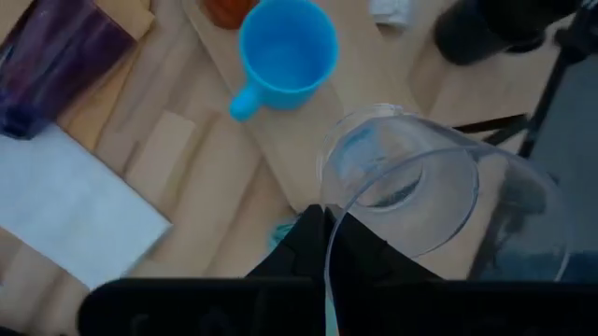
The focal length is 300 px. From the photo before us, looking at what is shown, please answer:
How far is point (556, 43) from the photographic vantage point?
45.6cm

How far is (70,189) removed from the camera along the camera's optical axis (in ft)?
1.14

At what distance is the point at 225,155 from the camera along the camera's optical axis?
0.38m

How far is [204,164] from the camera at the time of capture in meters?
0.38

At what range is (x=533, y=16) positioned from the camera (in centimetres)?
31.3

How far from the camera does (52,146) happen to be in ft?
1.13

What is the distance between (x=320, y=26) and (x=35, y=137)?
0.34 meters

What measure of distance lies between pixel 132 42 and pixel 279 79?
0.590 feet

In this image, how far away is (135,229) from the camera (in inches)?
14.12

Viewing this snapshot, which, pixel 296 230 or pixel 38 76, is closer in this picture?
pixel 296 230

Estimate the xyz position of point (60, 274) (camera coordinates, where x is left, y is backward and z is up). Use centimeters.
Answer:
(28.3, -35.2, -12.3)

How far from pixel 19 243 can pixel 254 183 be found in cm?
27.8

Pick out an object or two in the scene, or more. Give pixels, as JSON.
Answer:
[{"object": "clear cup", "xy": [410, 187]}]

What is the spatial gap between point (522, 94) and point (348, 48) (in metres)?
0.29

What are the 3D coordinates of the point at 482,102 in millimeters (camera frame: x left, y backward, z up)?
(-265, -438, 100)

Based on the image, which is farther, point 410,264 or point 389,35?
point 389,35

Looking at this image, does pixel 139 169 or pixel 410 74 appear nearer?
pixel 139 169

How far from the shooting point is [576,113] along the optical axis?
463mm
